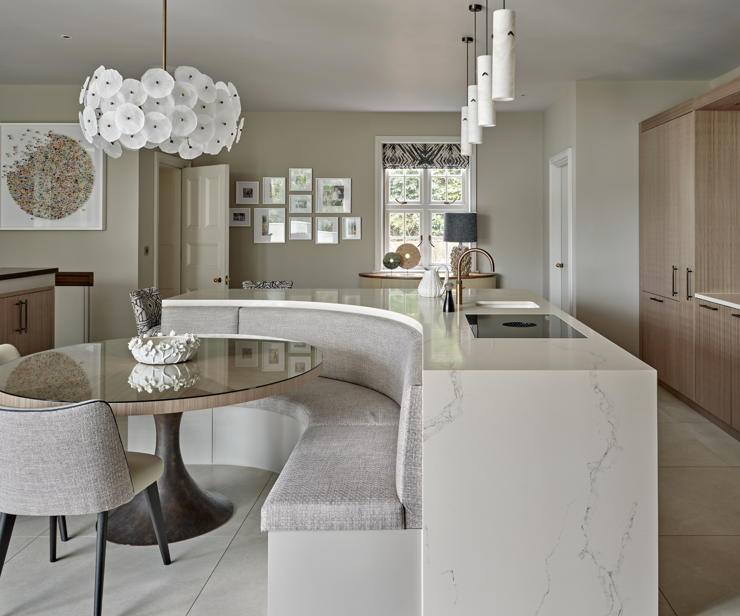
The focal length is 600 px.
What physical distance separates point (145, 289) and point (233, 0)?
220cm

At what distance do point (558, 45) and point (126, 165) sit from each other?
392 centimetres

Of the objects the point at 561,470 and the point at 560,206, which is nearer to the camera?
the point at 561,470

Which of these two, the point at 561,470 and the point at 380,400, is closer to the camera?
the point at 561,470

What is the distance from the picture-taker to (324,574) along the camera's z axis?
1.73 metres

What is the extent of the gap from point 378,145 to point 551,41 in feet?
8.73

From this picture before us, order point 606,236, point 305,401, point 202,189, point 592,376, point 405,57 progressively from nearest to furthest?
1. point 592,376
2. point 305,401
3. point 405,57
4. point 606,236
5. point 202,189

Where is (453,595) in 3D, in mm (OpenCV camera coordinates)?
(231, 794, 1644)

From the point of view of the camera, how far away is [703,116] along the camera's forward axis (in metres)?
4.14

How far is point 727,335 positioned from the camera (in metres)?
3.68

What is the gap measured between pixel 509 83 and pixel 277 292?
7.24 feet

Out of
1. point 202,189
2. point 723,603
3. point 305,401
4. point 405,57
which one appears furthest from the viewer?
point 202,189

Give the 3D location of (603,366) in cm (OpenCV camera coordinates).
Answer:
(65, 16, 165)

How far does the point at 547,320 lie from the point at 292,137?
4.74 m

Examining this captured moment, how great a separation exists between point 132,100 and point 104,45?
2488mm

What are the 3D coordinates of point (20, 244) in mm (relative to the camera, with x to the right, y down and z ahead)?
(-3313, -603, 5656)

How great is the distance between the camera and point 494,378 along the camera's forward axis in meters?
1.61

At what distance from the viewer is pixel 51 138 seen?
5.54 meters

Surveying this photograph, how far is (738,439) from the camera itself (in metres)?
3.61

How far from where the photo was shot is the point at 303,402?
2846mm

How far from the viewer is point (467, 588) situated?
1.64 meters

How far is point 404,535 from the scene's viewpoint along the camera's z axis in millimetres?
1726

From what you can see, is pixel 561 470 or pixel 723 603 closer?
pixel 561 470
